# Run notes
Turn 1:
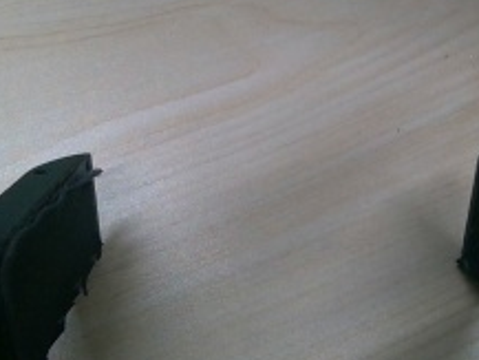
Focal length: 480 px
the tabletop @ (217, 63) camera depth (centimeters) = 12.6
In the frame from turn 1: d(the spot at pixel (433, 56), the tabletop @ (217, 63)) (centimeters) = 5.8
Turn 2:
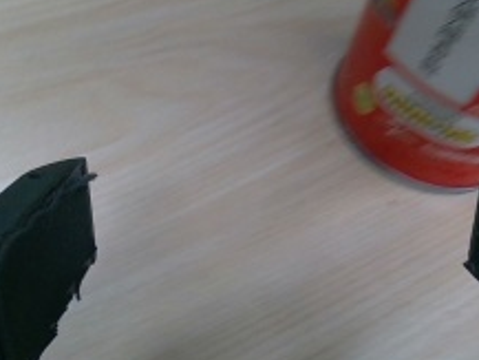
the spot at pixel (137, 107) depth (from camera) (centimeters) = 16.0
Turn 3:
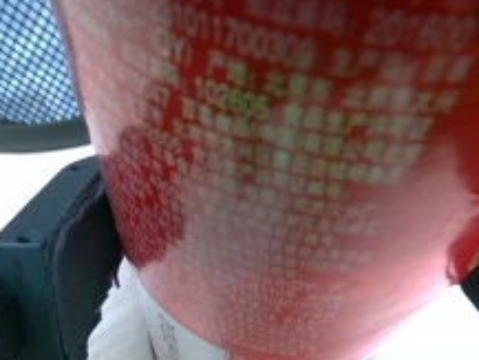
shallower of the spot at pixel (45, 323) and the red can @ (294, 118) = red can @ (294, 118)
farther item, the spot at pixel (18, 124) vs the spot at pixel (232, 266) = spot at pixel (18, 124)
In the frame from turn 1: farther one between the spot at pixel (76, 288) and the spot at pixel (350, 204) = spot at pixel (350, 204)
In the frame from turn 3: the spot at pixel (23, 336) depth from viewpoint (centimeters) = 7.5
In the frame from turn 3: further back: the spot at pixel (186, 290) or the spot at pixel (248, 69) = spot at pixel (186, 290)
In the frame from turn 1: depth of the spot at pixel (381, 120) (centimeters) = 11.8
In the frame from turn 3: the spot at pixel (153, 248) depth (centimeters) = 6.8
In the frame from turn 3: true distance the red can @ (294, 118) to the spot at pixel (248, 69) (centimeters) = 0.6
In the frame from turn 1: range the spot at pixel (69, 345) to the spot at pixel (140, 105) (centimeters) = 5.8
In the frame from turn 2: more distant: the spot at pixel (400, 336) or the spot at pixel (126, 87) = spot at pixel (126, 87)
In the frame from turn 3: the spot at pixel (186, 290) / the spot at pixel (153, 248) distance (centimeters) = 0.8
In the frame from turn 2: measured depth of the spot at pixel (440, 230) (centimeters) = 14.9
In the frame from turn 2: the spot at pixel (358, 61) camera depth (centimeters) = 14.4
